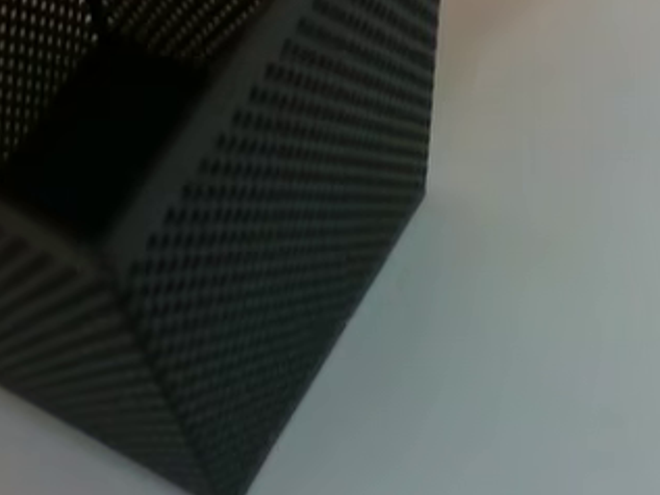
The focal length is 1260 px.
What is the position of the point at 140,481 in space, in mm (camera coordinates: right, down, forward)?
(-32, 40, 216)

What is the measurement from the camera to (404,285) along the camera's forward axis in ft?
0.752

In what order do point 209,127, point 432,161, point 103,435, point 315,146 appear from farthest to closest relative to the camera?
point 432,161 → point 103,435 → point 315,146 → point 209,127

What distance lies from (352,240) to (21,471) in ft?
0.233

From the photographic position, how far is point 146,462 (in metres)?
0.208

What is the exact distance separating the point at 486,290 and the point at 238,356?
0.229 feet

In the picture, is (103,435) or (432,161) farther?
(432,161)

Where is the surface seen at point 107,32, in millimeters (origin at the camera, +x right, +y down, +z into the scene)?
(-42, -40, 240)

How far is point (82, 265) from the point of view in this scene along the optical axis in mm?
121

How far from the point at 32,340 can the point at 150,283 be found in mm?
45

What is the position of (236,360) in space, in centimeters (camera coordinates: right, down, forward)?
(-1.3, 1.5, 17.2)

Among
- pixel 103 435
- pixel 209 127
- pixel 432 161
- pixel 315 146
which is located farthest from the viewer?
pixel 432 161

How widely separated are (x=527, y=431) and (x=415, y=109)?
0.060m

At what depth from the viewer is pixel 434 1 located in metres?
0.176

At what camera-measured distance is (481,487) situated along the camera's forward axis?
0.213 metres

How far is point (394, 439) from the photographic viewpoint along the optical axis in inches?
8.55

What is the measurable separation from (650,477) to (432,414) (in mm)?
38

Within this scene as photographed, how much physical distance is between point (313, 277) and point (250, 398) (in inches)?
0.80

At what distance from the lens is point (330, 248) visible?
0.190 metres

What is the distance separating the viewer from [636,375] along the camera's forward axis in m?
0.221

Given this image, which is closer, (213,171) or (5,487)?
(213,171)

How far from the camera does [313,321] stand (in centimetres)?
20.1
